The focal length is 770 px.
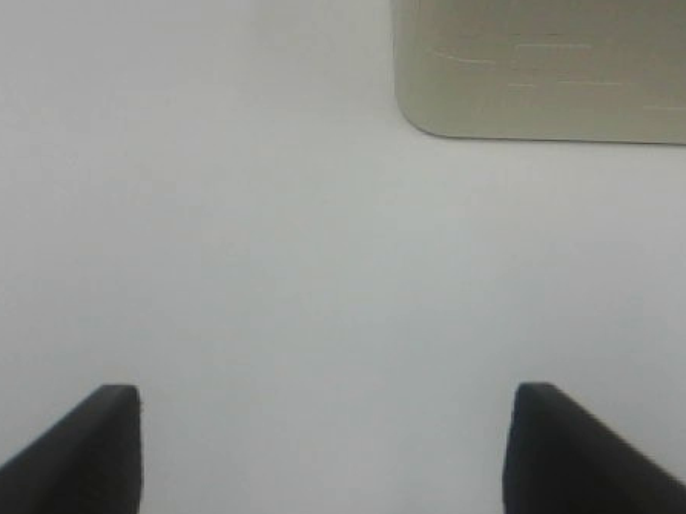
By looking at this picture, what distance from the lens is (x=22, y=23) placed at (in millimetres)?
448

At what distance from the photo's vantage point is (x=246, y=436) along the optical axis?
0.32m

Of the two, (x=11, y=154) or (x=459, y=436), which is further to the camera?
(x=11, y=154)

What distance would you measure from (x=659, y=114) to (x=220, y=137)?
0.739 feet

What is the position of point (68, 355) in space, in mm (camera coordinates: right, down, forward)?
(-122, 43, 340)

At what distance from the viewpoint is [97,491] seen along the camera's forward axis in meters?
0.10

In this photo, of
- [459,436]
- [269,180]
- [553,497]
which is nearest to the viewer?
[553,497]

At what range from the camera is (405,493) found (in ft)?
1.03

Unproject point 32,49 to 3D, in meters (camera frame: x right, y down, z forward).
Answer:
(-0.178, -0.119, 0.437)

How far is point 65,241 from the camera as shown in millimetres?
370

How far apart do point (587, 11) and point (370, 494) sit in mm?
222

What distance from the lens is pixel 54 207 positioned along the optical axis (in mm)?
380

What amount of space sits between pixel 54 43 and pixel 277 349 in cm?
23.4

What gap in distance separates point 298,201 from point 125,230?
0.286 feet

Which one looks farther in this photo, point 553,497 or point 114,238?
point 114,238

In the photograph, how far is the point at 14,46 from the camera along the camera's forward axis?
0.44 metres

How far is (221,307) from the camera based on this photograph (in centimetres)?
35.6

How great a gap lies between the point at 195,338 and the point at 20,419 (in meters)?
0.08

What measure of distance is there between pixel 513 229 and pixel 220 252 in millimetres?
146

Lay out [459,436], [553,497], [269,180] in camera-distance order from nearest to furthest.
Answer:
1. [553,497]
2. [459,436]
3. [269,180]

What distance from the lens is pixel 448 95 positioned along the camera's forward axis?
385 mm

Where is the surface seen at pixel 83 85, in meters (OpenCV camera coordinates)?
(-0.145, -0.096, 0.424)

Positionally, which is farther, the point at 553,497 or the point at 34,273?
the point at 34,273
